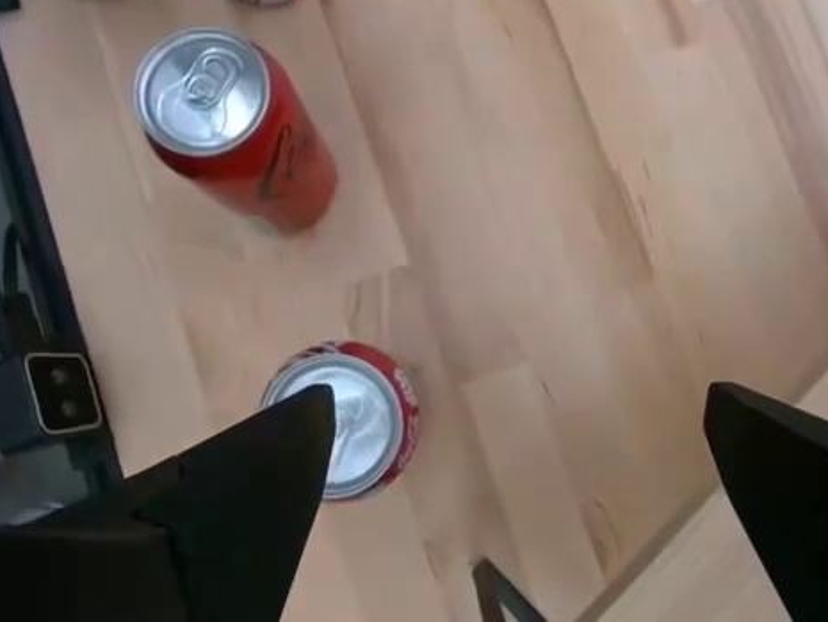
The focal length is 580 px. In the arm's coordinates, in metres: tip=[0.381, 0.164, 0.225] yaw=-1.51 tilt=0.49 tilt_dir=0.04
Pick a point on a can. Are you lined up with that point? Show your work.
Can: pixel (221, 114)
Going straight down, the gripper lands at: (485, 389)
Gap right in the picture: about -0.110 m
Gap up in the picture: about 0.110 m
Picture right, in the arm's axes = (cos(yaw), sin(yaw)) = (cos(-1.51), sin(-1.51)) = (0.061, -0.998)
Picture up, in the arm's axes = (-sin(yaw), cos(yaw)) = (0.998, 0.061)
Move = gap right * picture right + gap up * picture up = -0.110 * (0.061, -0.998) + 0.110 * (0.998, 0.061) = (0.103, 0.116) m
Target = tip + move = (0.381, 0.164) + (0.103, 0.116) = (0.484, 0.280) m
Length of the move = sqrt(0.103^2 + 0.116^2) = 0.155 m
Lined up (within 0.02 m)? 0.155 >= 0.02, so no
